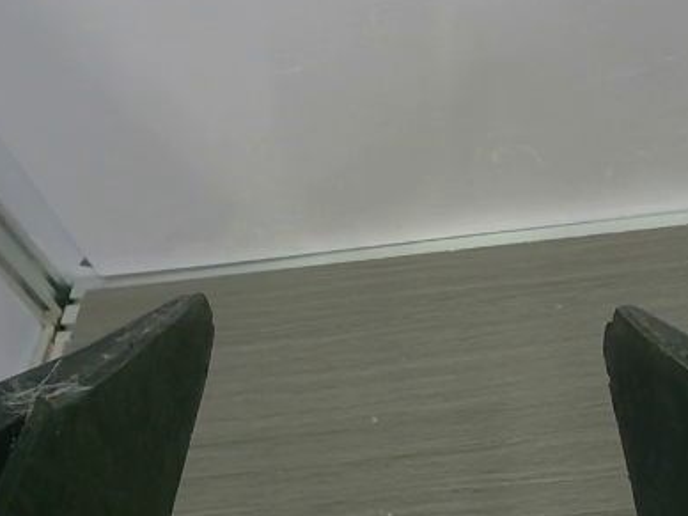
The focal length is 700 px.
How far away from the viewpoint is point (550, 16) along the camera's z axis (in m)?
0.46

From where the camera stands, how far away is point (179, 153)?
56.8 cm

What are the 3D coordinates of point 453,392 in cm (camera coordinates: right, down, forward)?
(8.3, 10.2, 52.2)

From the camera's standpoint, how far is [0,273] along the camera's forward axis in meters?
0.65

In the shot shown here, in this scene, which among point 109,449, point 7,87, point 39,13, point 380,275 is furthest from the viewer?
point 380,275

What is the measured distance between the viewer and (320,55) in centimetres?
49.4

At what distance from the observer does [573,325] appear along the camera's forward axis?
0.54m

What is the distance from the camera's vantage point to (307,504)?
0.49m

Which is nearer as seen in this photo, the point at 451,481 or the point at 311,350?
the point at 451,481

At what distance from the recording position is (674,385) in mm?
105

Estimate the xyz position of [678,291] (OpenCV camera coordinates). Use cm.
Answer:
(26.9, 2.7, 53.4)

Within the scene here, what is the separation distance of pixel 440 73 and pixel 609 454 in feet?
0.97

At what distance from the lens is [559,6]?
45.5 centimetres

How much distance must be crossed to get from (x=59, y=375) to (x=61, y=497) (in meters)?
0.02

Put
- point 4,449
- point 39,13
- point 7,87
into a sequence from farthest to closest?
point 7,87 > point 39,13 > point 4,449

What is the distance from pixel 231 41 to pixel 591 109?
274mm

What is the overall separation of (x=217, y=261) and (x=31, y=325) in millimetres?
185

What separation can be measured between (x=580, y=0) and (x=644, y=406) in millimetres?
403

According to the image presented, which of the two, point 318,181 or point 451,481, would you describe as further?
point 318,181

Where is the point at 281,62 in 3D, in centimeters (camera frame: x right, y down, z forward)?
(-4.4, -14.0, 50.0)

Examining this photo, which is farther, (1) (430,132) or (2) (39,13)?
(1) (430,132)

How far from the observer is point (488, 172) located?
57.3 cm

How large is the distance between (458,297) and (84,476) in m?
0.50
